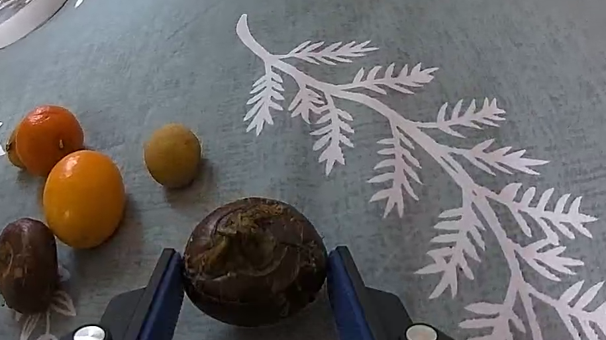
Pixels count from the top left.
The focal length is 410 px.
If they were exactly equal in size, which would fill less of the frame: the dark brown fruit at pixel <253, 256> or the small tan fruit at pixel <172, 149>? The small tan fruit
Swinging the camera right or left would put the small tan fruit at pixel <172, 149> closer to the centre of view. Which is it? Left
